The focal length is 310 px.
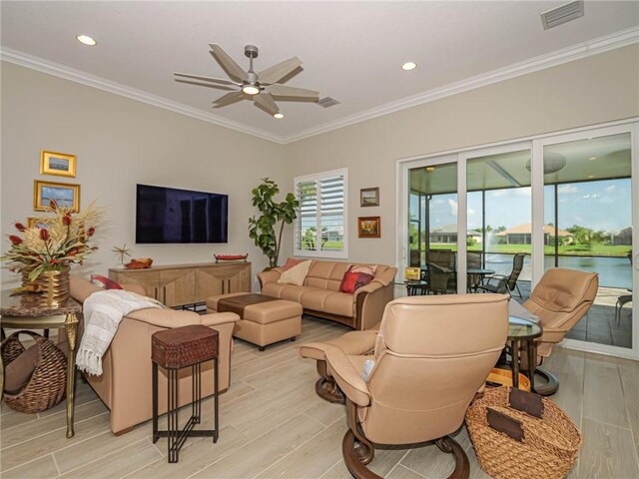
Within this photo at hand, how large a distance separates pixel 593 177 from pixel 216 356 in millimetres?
4293

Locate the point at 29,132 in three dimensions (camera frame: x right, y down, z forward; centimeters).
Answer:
(-345, -128, 372)

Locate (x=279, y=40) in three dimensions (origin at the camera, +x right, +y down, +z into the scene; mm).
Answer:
(-428, -2106, 3307)

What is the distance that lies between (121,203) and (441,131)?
15.5ft

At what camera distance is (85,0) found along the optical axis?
277 centimetres

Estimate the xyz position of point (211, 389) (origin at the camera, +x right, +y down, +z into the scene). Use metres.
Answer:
(-0.85, 1.18, 2.45)

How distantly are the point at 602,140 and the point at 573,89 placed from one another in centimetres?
65

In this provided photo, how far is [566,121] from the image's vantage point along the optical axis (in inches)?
140

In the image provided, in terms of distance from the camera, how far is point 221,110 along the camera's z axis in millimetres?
5238

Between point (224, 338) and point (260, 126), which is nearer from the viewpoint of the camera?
point (224, 338)

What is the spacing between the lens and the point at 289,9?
2.85 metres

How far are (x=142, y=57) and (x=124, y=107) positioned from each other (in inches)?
44.9

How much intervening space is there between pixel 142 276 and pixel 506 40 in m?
5.21

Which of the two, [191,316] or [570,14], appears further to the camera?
[570,14]

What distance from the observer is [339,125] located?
568 centimetres

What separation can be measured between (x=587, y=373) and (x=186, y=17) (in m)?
5.10

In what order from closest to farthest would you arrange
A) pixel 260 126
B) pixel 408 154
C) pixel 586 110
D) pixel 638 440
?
pixel 638 440 → pixel 586 110 → pixel 408 154 → pixel 260 126

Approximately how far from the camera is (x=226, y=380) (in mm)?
2557

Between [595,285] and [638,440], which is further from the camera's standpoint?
[595,285]

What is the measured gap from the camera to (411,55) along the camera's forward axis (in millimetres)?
3576

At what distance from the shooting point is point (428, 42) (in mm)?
3332

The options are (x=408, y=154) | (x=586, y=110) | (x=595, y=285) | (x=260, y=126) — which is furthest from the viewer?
(x=260, y=126)

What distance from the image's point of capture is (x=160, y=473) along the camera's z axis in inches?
66.5
